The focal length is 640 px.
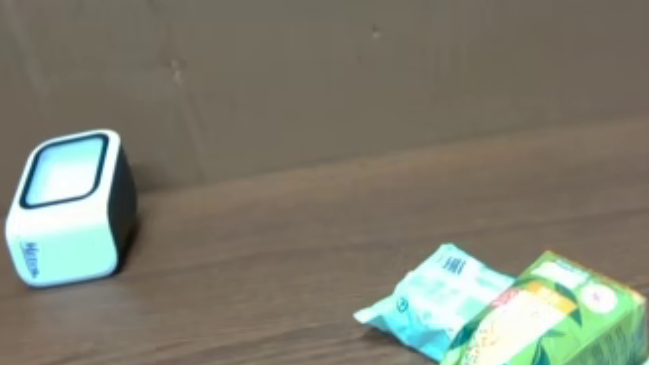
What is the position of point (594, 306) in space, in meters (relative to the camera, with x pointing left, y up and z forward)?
(-0.118, -0.055, 0.289)

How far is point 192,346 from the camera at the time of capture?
0.42m

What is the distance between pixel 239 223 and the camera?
1.848 ft

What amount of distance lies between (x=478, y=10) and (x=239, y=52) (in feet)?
0.73

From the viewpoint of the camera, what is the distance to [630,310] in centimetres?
28.9

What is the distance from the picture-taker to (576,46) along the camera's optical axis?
59.9 cm

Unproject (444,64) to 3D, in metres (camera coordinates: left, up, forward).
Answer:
(-0.111, 0.111, 0.610)

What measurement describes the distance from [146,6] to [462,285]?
399 mm

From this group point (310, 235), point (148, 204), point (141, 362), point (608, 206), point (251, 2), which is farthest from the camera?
point (148, 204)

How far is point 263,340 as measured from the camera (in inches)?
16.14

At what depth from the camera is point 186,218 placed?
596 mm

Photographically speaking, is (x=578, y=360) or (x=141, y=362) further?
(x=141, y=362)

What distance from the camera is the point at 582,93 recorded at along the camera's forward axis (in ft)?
2.02

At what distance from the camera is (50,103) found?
2.098 ft

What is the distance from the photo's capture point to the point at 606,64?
23.81 inches

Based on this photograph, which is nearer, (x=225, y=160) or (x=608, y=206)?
(x=608, y=206)

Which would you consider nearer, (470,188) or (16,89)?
(470,188)

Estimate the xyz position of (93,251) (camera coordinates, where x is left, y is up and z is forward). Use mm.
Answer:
(190, -57, 513)

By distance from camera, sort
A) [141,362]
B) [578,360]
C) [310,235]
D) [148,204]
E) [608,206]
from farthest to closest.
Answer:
1. [148,204]
2. [310,235]
3. [608,206]
4. [141,362]
5. [578,360]

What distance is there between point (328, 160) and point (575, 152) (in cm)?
22.8

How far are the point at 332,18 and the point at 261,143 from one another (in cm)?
14.3

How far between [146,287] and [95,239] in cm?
6.0

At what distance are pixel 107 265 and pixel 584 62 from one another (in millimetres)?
462
